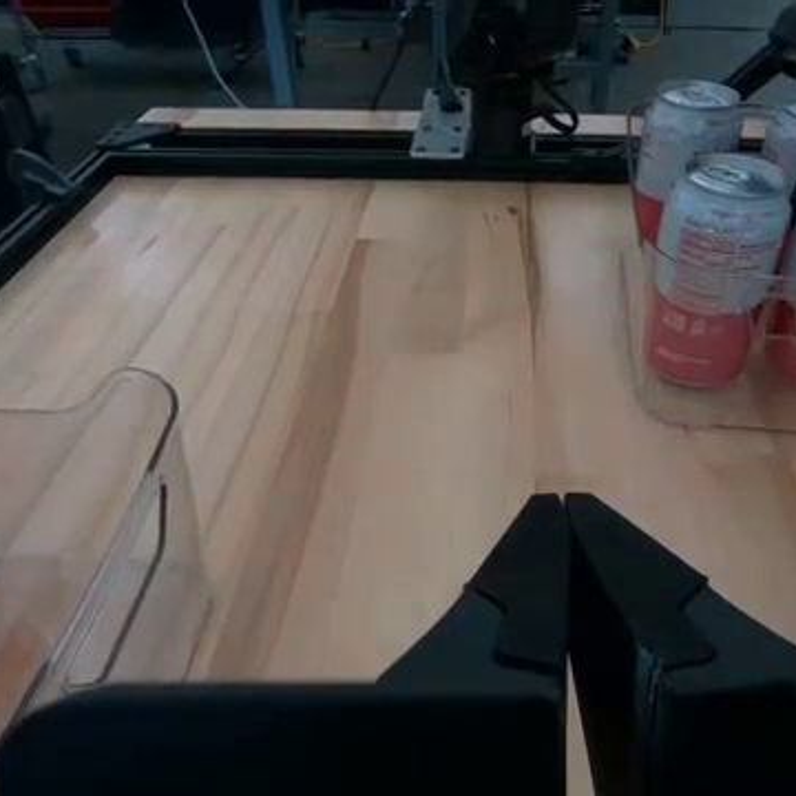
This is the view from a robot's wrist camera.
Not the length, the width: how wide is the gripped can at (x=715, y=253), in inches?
2.4 in.
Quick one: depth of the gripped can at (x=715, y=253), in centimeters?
35.6 cm.
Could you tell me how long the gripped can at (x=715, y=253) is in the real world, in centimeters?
12.5 cm.
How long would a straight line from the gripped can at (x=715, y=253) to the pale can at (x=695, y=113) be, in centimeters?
12.1 cm.
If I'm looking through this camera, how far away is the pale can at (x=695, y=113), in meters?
0.426 m.
